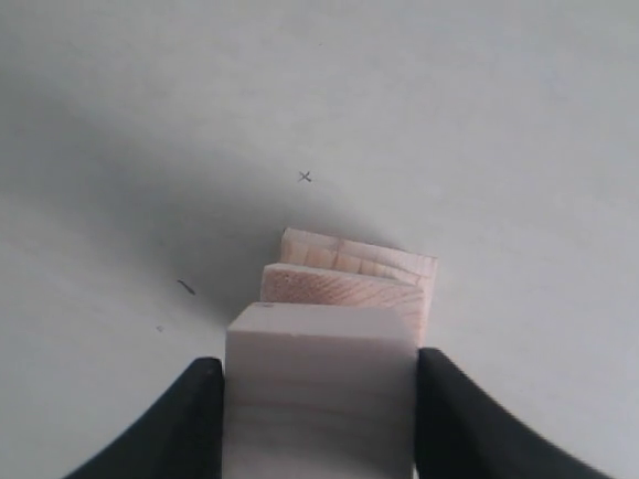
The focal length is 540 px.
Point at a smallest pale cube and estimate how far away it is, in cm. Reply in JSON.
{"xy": [320, 418], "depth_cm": 11.3}
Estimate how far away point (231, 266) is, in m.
0.357
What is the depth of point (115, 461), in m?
0.078
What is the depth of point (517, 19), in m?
0.347
